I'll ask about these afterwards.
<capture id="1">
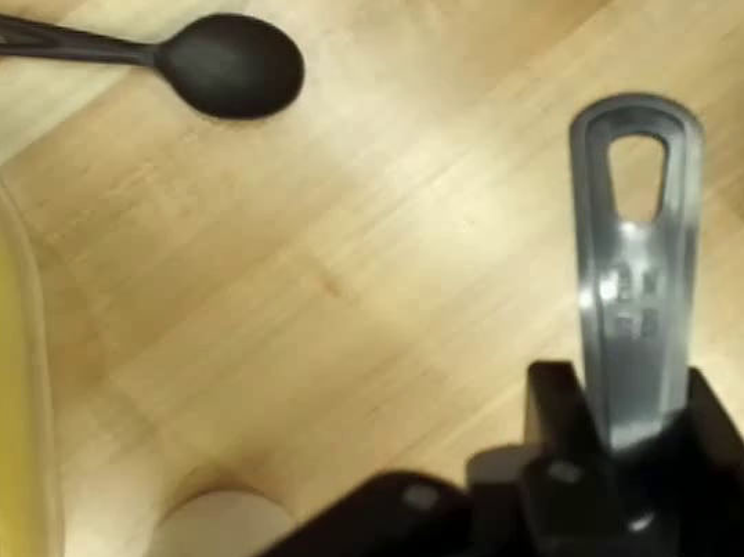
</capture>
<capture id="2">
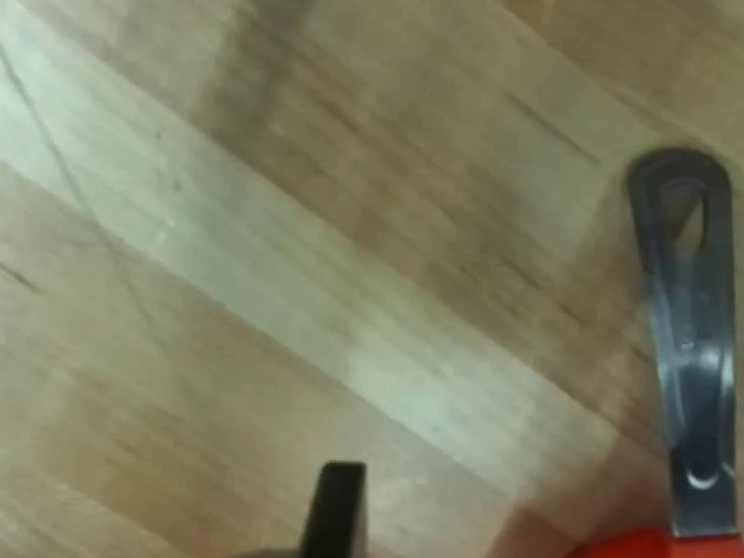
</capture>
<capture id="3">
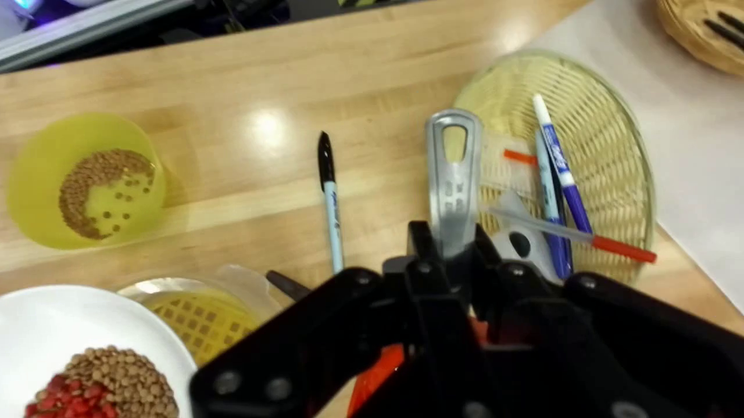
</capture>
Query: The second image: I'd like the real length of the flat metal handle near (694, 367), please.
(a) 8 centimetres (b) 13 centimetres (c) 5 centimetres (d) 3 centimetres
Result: (a) 8 centimetres
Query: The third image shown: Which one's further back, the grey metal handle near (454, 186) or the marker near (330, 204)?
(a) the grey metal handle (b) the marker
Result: (b) the marker
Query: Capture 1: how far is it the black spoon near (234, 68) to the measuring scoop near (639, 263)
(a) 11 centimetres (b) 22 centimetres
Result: (b) 22 centimetres
